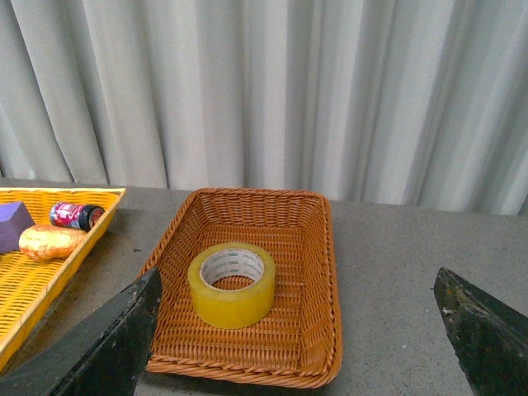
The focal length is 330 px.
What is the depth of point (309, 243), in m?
0.527
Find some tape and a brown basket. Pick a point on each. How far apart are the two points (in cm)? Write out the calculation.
Tape: at (239, 308), depth ≈ 38.3 cm
Brown basket: at (292, 350), depth ≈ 37.7 cm
Difference across the image ≈ 7.7 cm
Depth difference = 38.3 − 37.7 = 0.6 cm
Total distance = √(difference across the image² + depth difference²) = √(7.7² + 0.6²) = 7.7 cm
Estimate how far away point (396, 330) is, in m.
0.413
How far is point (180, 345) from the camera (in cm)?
38.3
